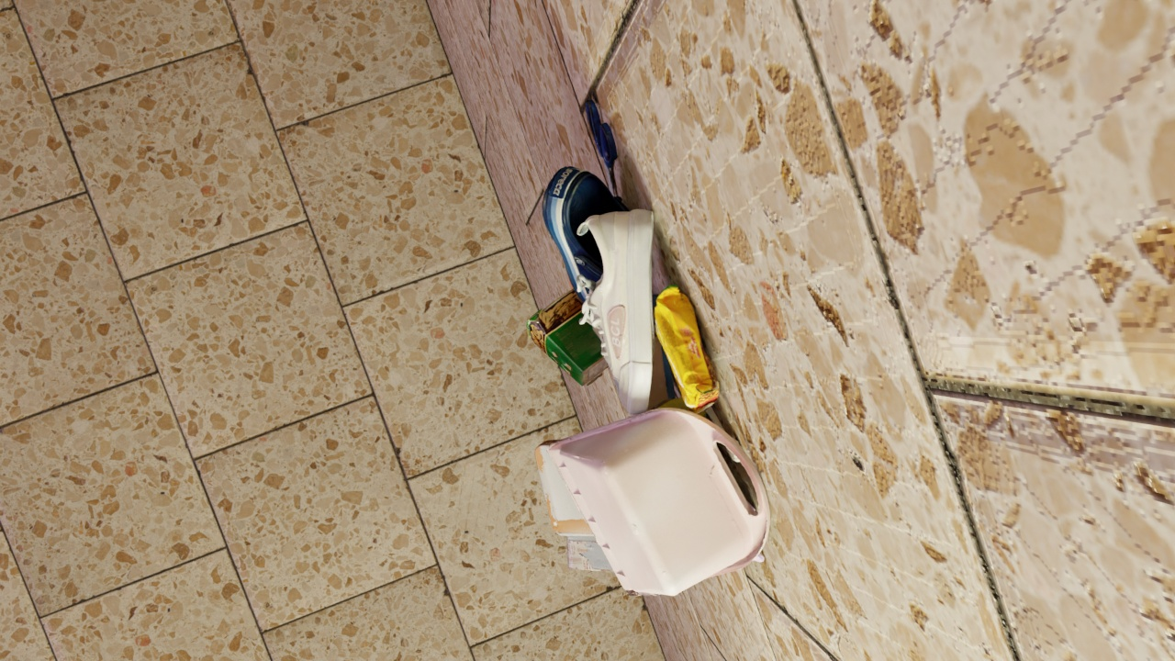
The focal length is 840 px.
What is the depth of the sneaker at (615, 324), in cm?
95.9
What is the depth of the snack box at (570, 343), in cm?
118.6
